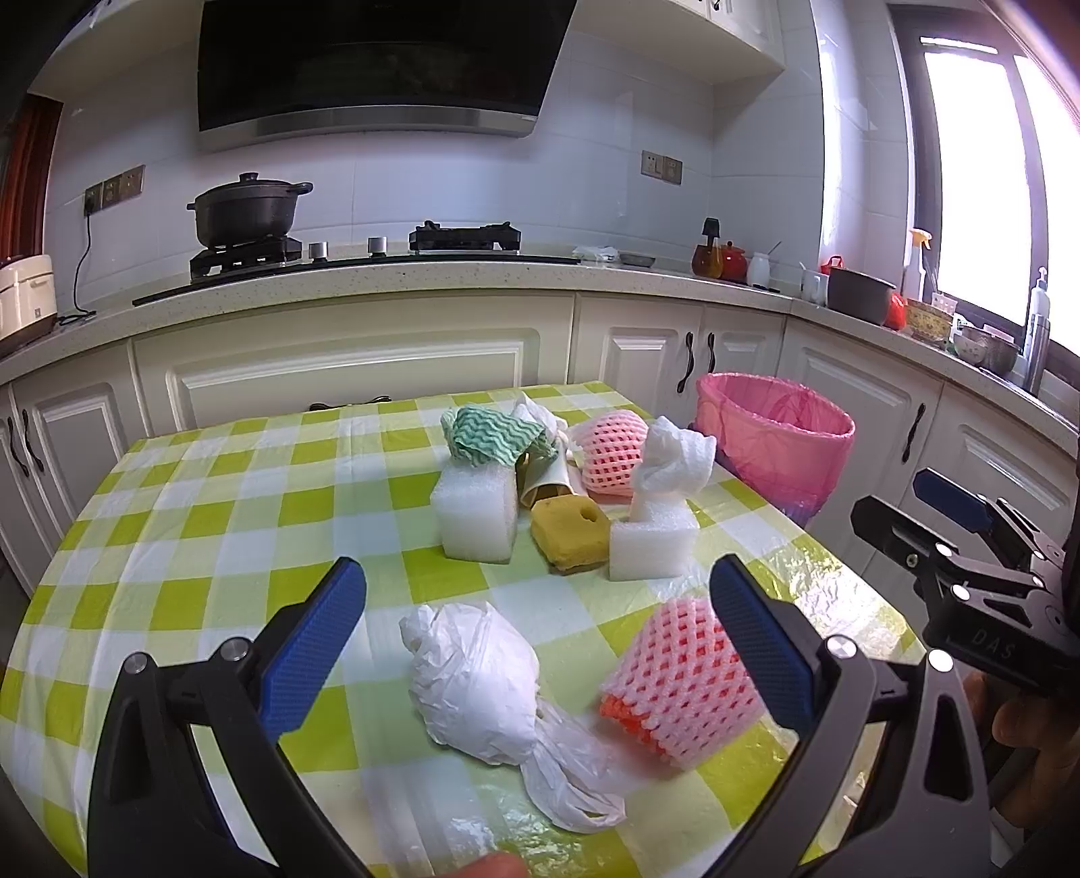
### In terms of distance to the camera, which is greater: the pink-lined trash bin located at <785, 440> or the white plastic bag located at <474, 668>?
The pink-lined trash bin

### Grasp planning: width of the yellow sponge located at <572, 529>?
About 5.9 cm

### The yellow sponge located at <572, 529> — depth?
About 30.9 cm

